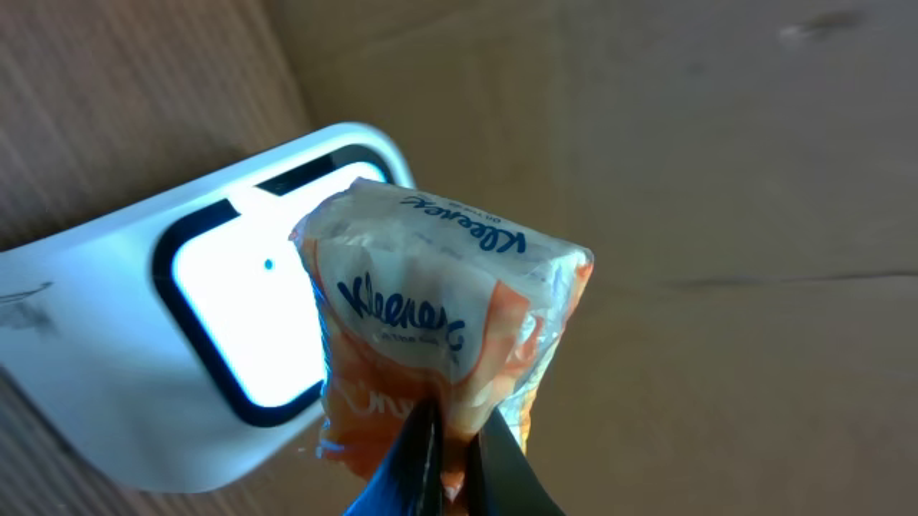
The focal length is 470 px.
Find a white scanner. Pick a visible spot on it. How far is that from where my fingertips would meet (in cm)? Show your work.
Where the fingertips would meet: at (453, 426), depth ≈ 9.5 cm
White scanner: at (131, 288), depth ≈ 12.1 cm
Ahead = object depth - fingertip depth = 12.1 - 9.5 = 2.6 cm
Right of the fingertips ≈ -8.4 cm
Down from the fingertips ≈ -2.6 cm
Total distance = √(ahead² + right² + down²) = √(2.6² + (-8.4)² + (-2.6)²) = 9.2 cm
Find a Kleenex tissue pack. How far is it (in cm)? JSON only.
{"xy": [438, 307], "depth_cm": 8.3}
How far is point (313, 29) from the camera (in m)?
0.241
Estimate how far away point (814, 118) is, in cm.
17.0
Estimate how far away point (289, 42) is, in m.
0.244
